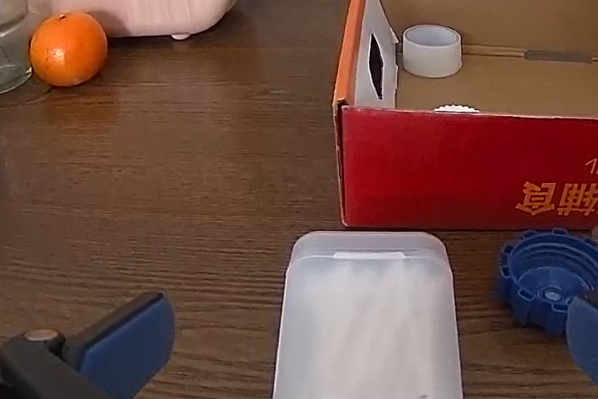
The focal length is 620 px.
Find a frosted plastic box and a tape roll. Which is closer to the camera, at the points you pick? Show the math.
Frosted plastic box: pixel (368, 380), depth ≈ 19.3 cm
Tape roll: pixel (432, 50), depth ≈ 45.2 cm
Compare the depths: 19.3 < 45.2
Answer: frosted plastic box
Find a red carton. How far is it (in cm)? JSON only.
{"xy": [571, 141], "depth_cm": 27.9}
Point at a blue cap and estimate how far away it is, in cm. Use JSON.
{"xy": [552, 267], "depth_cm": 27.5}
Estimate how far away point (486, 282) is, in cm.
28.4
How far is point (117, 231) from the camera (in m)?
0.311
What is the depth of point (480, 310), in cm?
26.9
